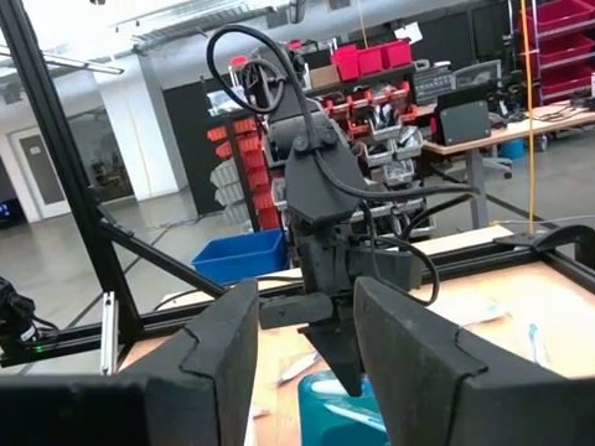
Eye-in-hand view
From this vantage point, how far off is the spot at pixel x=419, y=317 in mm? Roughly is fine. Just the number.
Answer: 80
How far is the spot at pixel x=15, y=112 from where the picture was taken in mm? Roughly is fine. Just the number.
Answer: 4729
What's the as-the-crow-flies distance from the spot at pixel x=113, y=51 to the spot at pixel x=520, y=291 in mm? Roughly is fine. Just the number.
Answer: 5554
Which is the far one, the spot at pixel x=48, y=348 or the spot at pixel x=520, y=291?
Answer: spot at pixel x=48, y=348
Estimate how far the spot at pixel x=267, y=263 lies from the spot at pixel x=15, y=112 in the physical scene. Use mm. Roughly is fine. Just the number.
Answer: 4415
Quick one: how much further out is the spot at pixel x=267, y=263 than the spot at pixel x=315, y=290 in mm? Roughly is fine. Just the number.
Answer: 2030
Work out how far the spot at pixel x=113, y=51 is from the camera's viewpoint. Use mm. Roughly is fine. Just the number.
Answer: 4912
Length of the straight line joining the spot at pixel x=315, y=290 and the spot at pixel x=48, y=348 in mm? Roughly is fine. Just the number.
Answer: 679
